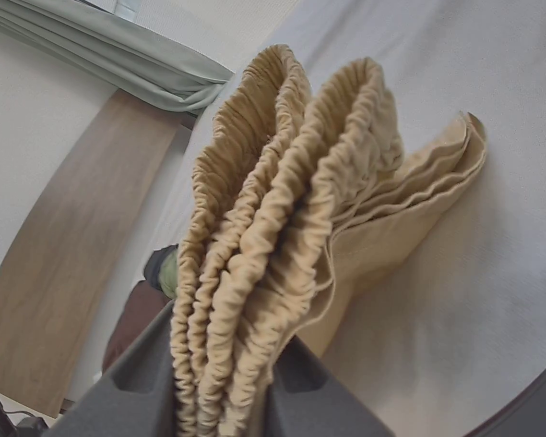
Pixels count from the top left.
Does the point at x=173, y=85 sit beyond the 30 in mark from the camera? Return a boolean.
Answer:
True
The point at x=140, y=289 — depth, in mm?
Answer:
501 mm
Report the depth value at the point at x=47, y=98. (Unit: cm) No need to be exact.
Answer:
79 cm
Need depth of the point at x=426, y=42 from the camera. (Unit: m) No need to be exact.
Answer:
0.20 m
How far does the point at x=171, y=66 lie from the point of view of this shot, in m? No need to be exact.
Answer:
0.93 m
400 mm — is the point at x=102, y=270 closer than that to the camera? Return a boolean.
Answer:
False
